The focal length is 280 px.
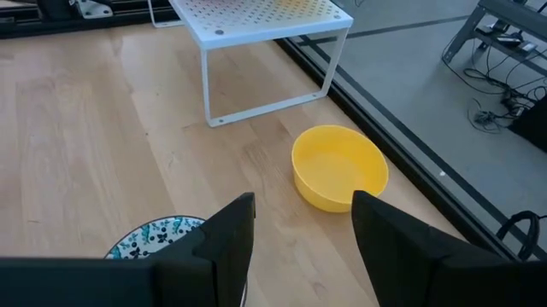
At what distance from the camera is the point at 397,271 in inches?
2.90

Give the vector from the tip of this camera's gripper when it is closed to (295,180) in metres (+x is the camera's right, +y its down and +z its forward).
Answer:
(0.015, 0.012, 0.237)

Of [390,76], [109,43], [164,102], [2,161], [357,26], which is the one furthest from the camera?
[357,26]

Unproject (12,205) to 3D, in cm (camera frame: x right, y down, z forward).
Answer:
(-28.0, 5.3, 29.4)

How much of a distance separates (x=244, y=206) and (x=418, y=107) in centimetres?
212.1

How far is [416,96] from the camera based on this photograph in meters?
2.003

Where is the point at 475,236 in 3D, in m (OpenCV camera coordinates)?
(0.243, 0.098, 0.332)

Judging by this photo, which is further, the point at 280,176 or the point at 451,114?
the point at 451,114

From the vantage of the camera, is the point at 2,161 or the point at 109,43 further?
the point at 109,43

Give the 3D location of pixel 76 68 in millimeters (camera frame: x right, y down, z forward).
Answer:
(-322, -142, 447)

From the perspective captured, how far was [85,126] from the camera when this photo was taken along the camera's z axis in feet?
1.228

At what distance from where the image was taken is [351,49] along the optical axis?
90.65 inches

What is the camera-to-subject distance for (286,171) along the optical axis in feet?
1.217

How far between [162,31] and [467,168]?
68.61 inches

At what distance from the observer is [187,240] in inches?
2.63

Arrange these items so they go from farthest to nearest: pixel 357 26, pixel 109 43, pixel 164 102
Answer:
pixel 357 26 → pixel 109 43 → pixel 164 102

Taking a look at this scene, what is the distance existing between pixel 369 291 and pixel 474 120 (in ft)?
6.922

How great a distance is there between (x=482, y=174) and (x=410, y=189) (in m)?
1.581

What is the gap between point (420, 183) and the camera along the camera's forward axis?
14.85 inches

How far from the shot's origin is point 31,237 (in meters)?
0.276

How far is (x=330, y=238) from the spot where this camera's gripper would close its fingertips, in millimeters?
230

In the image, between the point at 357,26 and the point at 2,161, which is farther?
the point at 357,26

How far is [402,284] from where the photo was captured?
0.072 m

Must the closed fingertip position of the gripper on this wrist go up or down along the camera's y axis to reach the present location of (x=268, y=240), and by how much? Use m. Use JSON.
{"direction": "down", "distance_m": 0.075}

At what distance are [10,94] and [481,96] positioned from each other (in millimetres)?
2636

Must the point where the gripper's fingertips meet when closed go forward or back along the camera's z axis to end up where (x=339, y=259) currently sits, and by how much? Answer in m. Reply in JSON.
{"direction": "forward", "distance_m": 0.196}

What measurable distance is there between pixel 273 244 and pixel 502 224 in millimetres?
1587
